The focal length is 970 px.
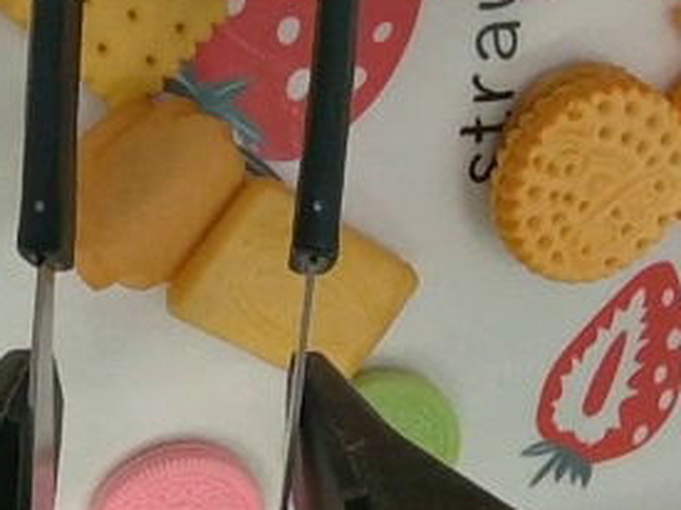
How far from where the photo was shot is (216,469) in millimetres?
232

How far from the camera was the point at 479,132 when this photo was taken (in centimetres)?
23.3

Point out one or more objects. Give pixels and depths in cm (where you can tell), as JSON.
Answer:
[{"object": "square cookie", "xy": [293, 295]}, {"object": "orange cookie", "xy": [159, 194], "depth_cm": 19.0}]

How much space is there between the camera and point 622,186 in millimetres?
231

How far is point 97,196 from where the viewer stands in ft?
0.604

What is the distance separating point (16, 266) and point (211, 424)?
0.063 m

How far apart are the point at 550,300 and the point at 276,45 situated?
103 mm

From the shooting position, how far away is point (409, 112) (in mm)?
225

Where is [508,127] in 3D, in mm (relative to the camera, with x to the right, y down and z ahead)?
(38, -29, 228)

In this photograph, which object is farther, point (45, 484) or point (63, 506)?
point (63, 506)

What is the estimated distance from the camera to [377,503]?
8.7 cm

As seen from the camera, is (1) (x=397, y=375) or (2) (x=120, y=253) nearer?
(2) (x=120, y=253)

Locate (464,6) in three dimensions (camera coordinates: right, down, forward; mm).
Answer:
(27, -55, 220)

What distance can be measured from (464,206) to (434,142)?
19mm

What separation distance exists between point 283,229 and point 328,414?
0.311 ft

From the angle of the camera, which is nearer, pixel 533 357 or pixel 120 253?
pixel 120 253

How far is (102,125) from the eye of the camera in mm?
182

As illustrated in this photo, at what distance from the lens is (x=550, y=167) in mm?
223
